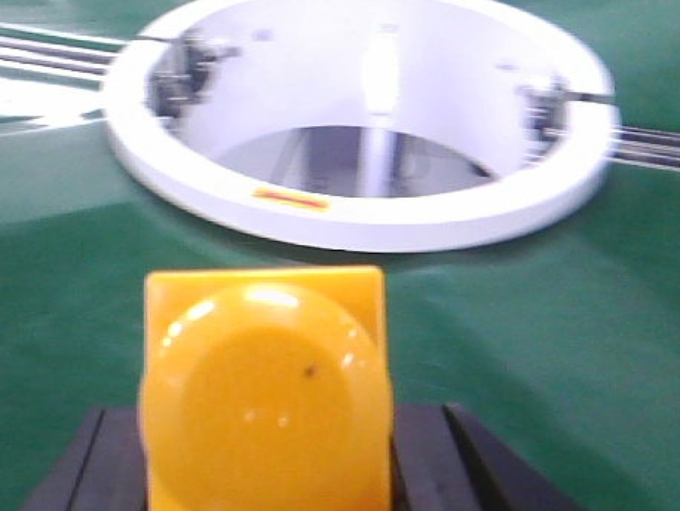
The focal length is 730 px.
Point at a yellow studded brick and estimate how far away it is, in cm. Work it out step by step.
Position in the image: (266, 424)
Endpoints: (146, 457), (393, 455)
Size in the image = √((393 − 146)² + (457 − 455)²) = 247 px
Physical size ≈ 3.3 cm
Depth = focal length × physical size / size in the image = 730 × 3.3 / 247 = 9.8 cm
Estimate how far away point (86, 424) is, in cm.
11.7
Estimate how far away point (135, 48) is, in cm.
92.7
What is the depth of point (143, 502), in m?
0.098
